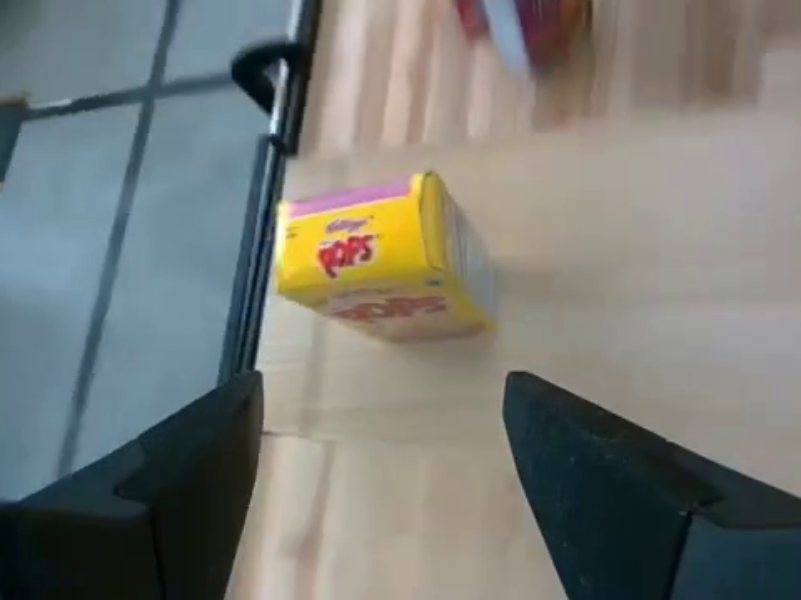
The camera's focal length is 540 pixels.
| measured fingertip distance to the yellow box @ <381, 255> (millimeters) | 110 |
